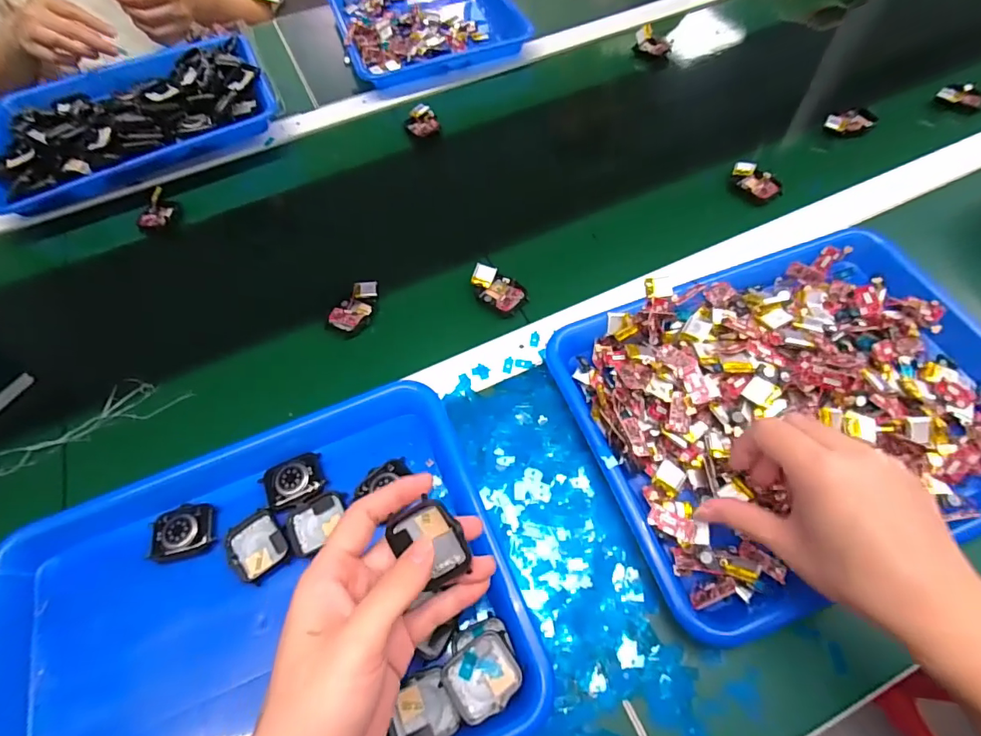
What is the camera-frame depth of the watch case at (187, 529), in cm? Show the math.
Opposite edges: (151, 534), (215, 534)
Physical size across the line of sight ≈ 4.8 cm
Size in pixels = 215 - 151 = 64 px
Focal length ≈ 480 px
Distance from the camera = focal length * physical size / size in pixels = 480 * 4.8 / 64 = 36.0 cm
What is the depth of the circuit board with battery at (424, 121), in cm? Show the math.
Opposite edges: (404, 125), (440, 125)
Physical size across the line of sight ≈ 4.4 cm
Size in pixels = 440 - 404 = 36 px
Distance from the camera = focal length * physical size / size in pixels = 480 * 4.4 / 36 = 58.7 cm
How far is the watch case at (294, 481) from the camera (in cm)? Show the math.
Opposite edges: (265, 494), (323, 472)
Physical size across the line of sight ≈ 4.8 cm
Size in pixels = sqrt((323 - 265)^2 + (494 - 472)^2) = 62 px
Distance from the camera = focal length * physical size / size in pixels = 480 * 4.8 / 62 = 37.2 cm
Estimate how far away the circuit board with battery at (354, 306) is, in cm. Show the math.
Opposite edges: (377, 282), (336, 330)
Physical size across the line of sight ≈ 6.0 cm
Size in pixels = sqrt((377 - 336)^2 + (330 - 282)^2) = 63 px
Distance from the camera = focal length * physical size / size in pixels = 480 * 6.0 / 63 = 45.7 cm
